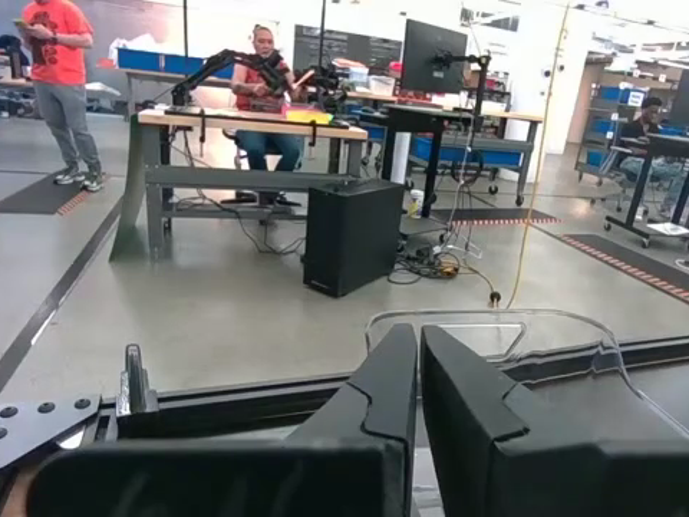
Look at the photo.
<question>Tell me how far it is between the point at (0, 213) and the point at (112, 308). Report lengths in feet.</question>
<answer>5.5 ft</answer>
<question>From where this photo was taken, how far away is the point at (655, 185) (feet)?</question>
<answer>14.3 ft</answer>
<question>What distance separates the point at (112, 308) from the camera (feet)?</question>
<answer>7.2 ft</answer>
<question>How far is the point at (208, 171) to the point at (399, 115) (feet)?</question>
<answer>4.6 ft</answer>
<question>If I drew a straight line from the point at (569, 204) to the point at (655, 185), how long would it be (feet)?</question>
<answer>2.8 ft</answer>
